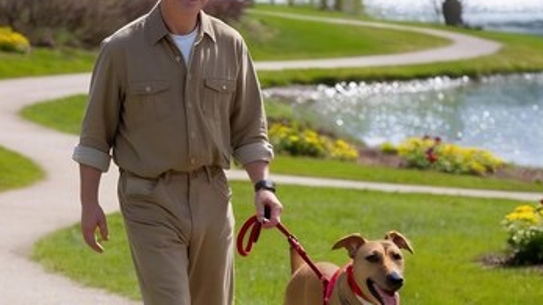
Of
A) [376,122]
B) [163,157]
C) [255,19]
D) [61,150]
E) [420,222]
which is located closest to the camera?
[163,157]

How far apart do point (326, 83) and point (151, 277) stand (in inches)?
1598

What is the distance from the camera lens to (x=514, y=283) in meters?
14.3

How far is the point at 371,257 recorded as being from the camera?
701cm

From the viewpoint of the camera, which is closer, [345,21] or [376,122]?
[376,122]

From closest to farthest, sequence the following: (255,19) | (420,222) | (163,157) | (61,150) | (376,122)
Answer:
(163,157) < (420,222) < (61,150) < (376,122) < (255,19)

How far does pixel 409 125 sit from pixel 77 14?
1050 cm

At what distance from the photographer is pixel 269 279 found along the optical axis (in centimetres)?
1420

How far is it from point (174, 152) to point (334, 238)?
1007cm

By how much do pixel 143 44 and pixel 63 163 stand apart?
56.9 feet

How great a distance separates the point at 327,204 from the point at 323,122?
15.4m

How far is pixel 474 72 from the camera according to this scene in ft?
179

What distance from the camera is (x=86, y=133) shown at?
280 inches

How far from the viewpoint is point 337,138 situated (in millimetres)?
33459

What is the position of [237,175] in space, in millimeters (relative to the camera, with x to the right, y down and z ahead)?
(-525, 358, 24125)

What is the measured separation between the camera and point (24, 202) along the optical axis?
19555 mm

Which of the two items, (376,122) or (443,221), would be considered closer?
(443,221)

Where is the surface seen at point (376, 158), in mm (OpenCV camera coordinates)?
(2081, 125, 31545)

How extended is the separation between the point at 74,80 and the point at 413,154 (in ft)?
36.3

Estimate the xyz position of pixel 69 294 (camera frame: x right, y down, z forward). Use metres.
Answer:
(-1.67, 1.18, 12.97)

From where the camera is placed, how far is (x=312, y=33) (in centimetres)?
6058

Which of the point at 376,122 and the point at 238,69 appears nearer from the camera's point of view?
the point at 238,69

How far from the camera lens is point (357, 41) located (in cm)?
6065
